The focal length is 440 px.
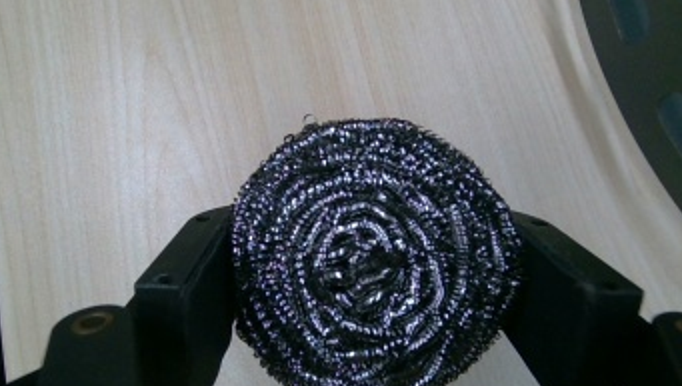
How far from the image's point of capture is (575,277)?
2.71 inches

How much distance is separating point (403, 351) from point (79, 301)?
0.431ft

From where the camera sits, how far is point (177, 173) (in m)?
0.158

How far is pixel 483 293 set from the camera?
7.0 cm

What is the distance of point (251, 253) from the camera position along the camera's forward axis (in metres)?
0.071

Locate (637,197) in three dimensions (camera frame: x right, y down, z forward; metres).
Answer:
(0.106, 0.002, 0.159)

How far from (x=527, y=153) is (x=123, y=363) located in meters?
0.149

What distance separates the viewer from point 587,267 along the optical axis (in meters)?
0.072

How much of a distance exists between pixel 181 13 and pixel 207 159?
0.202 feet

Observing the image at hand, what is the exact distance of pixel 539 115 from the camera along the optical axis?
0.541 feet

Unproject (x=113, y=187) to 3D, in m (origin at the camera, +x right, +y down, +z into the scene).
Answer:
(-0.084, -0.002, 0.156)

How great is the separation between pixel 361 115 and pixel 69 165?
110 mm

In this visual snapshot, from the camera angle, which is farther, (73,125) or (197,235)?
(73,125)

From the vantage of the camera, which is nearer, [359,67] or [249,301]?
[249,301]

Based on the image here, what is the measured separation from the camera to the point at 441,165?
2.74 inches

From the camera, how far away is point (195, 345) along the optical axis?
66 millimetres

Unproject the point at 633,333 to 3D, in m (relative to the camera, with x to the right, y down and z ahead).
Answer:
(0.043, 0.021, 0.066)

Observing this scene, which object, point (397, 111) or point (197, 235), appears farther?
point (397, 111)

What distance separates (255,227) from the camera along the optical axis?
0.072m

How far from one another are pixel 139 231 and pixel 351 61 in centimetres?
10.1

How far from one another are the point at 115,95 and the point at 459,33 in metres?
0.134
